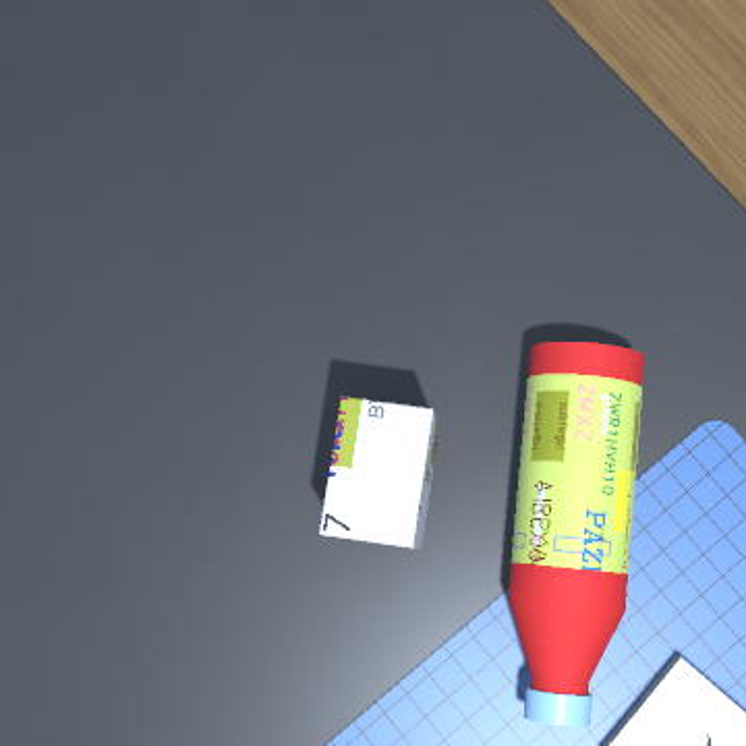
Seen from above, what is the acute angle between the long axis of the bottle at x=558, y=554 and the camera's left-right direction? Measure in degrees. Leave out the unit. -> 84
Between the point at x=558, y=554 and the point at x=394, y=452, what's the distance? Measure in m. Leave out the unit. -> 0.089
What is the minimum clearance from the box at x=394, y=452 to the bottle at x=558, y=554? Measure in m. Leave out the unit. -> 0.040
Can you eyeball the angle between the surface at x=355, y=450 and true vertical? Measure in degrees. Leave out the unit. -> 90
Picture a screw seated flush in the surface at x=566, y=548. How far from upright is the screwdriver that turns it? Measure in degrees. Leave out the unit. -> 9
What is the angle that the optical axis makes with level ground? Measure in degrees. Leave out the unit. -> 80
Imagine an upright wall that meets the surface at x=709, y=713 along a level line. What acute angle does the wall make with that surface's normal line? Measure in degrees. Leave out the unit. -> 0
